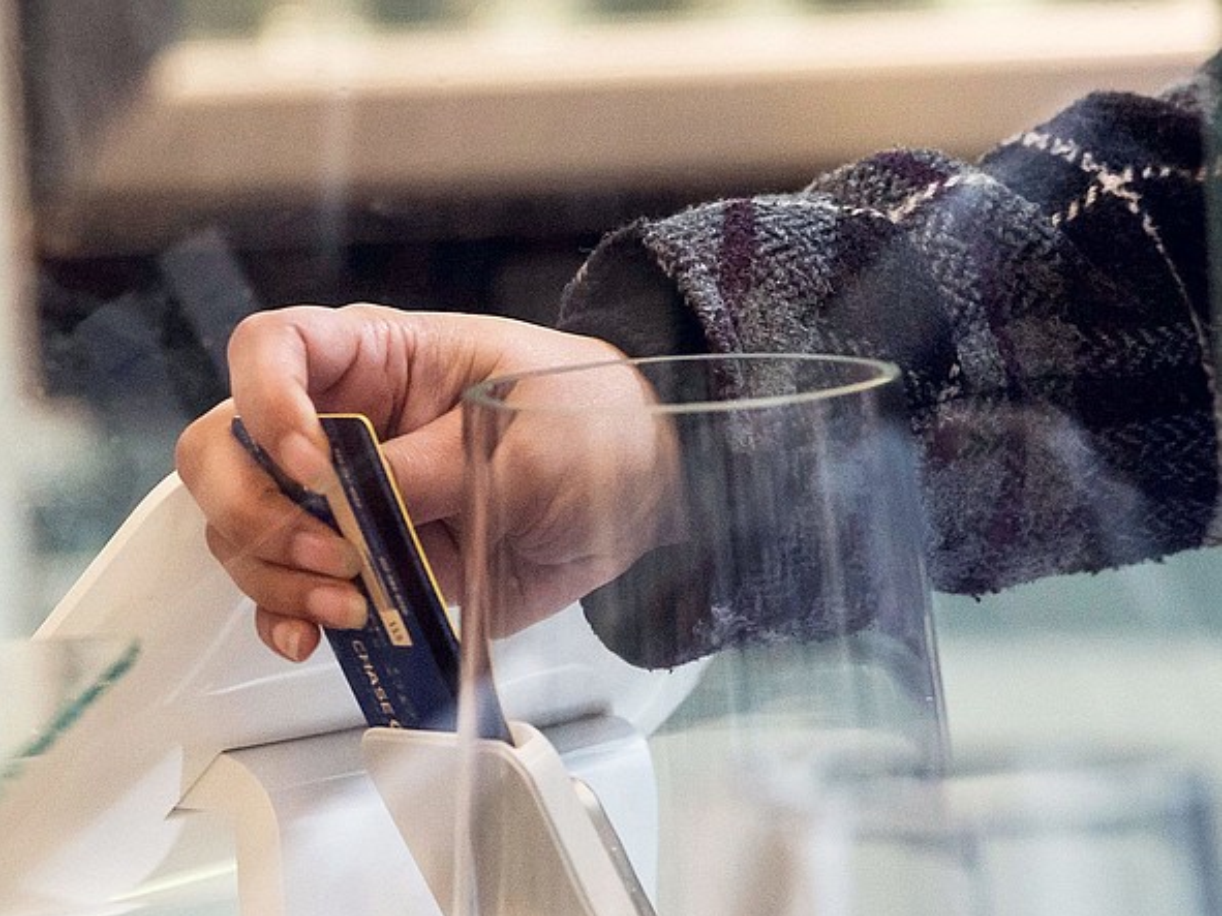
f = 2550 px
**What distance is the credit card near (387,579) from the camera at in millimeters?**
548mm

